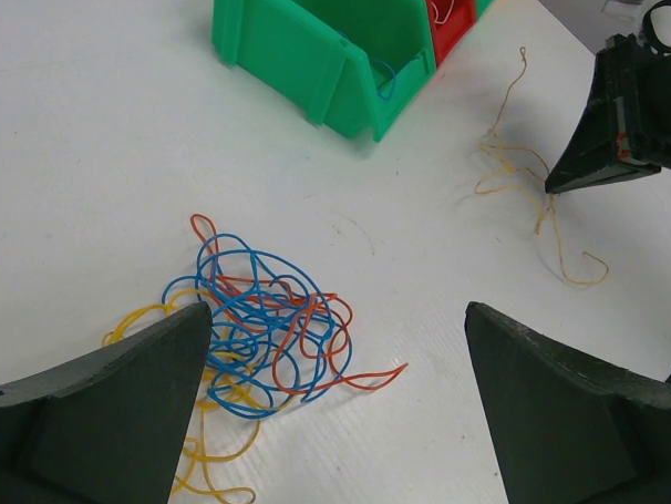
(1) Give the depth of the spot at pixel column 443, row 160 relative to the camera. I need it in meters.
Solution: ~0.392 meters
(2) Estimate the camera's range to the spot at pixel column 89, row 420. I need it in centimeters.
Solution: ~7.8 centimeters
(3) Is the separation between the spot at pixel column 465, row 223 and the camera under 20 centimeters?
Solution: nope
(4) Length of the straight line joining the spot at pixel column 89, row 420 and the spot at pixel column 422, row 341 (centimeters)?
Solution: ~24.2 centimeters
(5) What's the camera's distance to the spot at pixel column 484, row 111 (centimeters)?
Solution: ~44.9 centimeters
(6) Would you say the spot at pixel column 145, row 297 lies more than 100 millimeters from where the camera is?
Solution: yep
